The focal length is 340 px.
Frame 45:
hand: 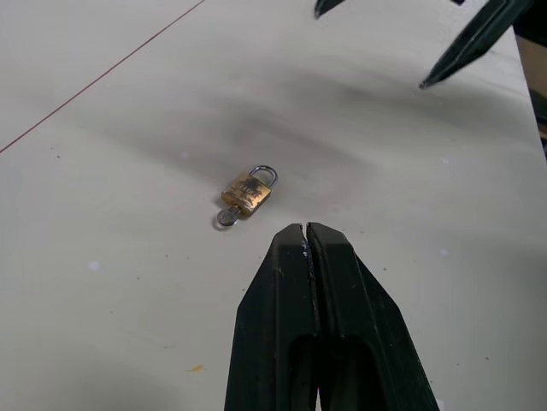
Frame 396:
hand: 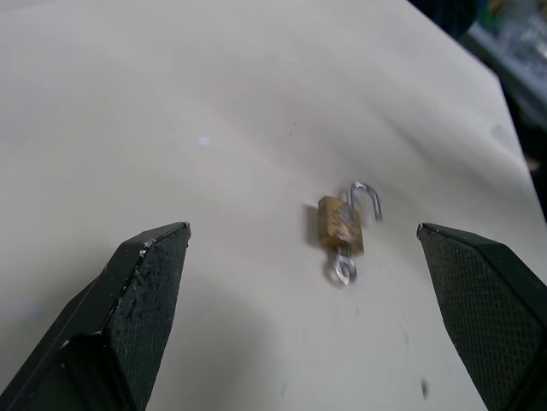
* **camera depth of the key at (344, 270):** 14.1 centimeters
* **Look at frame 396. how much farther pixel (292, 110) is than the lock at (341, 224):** 4.4 centimeters
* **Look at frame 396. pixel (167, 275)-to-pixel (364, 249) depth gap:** 7.1 centimeters
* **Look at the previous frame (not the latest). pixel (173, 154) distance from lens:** 21.8 centimeters
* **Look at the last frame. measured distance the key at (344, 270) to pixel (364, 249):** 1.8 centimeters
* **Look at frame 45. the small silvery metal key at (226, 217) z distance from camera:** 19.5 centimeters
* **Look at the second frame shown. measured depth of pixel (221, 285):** 10.7 centimeters
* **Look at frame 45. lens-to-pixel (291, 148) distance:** 23.9 centimeters
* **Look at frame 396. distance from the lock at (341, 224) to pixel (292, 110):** 7.9 centimeters
